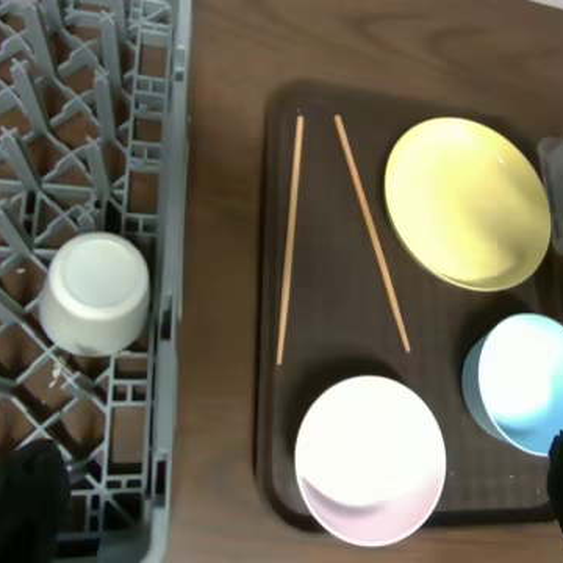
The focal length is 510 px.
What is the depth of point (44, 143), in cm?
41.4
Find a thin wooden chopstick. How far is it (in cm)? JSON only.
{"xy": [351, 163], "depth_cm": 49.5}
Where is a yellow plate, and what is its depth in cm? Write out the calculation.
Pixel: (469, 211)
Opposite edges: (401, 138), (533, 271)
Size in pixels = √((533 - 401)² + (271 - 138)²) = 187 px
True size ≈ 18.7 cm
Distance from the camera = focal length × true size / size in pixels = 510 × 18.7 / 187 = 51.0 cm
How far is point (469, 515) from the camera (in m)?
0.431
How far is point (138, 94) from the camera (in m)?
0.440
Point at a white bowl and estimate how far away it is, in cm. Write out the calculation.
Pixel: (97, 286)
Opposite edges: (41, 294), (149, 294)
Size in pixels = 149 - 41 = 108 px
True size ≈ 6.4 cm
Distance from the camera = focal length × true size / size in pixels = 510 × 6.4 / 108 = 30.2 cm
